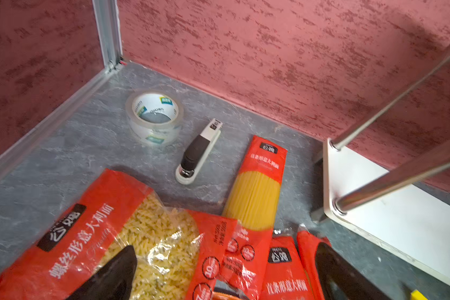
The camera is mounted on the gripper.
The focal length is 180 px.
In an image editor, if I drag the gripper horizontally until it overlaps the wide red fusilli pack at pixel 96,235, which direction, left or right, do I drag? left
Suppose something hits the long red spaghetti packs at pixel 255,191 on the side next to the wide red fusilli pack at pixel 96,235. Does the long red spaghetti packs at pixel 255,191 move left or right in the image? right
